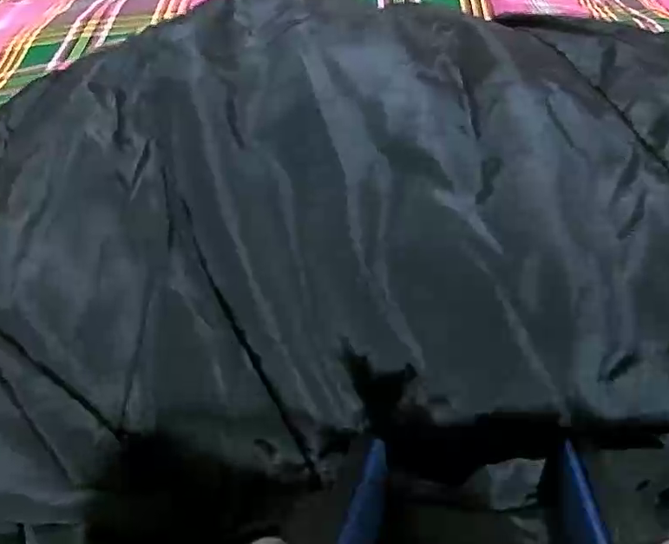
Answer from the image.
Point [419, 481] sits 10.7 centimeters from the camera.
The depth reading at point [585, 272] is 9.9 centimeters.
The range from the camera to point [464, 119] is 11.6 centimeters.
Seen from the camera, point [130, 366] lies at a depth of 10.6 centimeters.
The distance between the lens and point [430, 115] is 11.5 centimeters.
